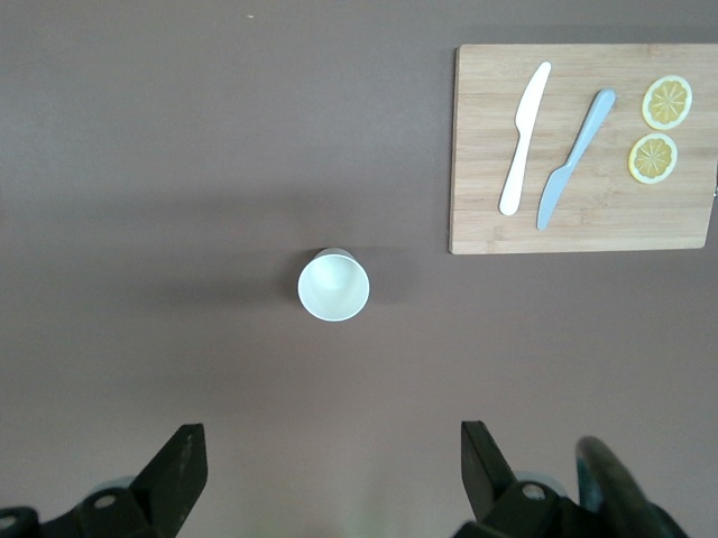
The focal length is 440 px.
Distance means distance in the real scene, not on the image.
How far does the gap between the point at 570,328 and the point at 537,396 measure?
107mm

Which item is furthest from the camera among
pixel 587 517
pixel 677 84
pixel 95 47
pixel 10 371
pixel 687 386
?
pixel 687 386

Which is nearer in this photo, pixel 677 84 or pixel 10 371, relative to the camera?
pixel 677 84

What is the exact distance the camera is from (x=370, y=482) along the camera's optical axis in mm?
632

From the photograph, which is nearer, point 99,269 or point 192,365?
point 99,269

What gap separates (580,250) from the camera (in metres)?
0.55

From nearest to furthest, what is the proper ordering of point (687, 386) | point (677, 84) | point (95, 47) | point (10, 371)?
point (95, 47), point (677, 84), point (10, 371), point (687, 386)

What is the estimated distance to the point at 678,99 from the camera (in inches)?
19.94

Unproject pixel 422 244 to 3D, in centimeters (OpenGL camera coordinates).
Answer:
(7.6, 3.3, -54.7)

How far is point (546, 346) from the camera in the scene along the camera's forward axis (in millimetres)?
592

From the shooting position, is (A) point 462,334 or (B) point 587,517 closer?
(B) point 587,517

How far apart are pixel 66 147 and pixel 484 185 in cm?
48.6

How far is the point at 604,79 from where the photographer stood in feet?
1.63

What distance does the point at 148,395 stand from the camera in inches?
22.66

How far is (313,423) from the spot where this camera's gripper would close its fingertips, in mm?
467

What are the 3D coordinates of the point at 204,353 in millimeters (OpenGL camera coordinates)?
(-205, -108, -566)

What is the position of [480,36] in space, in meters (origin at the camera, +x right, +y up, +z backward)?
(0.135, 0.265, -0.487)

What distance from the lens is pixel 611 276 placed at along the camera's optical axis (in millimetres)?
571

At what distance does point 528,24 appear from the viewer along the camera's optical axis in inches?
19.14

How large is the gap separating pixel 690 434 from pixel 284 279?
64.0 centimetres

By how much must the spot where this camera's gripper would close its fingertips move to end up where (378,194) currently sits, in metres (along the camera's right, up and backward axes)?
(0.031, 0.152, -0.363)

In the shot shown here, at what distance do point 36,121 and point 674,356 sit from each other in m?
0.87

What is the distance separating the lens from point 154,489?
11.4 centimetres

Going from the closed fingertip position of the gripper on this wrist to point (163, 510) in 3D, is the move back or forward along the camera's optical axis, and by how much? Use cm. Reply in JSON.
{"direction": "back", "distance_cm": 4.5}

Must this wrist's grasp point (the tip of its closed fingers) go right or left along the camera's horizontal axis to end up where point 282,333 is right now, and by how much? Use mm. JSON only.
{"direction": "left", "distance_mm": 93}

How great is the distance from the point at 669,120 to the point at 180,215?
1.953 ft

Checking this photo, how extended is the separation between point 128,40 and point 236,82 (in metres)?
0.12
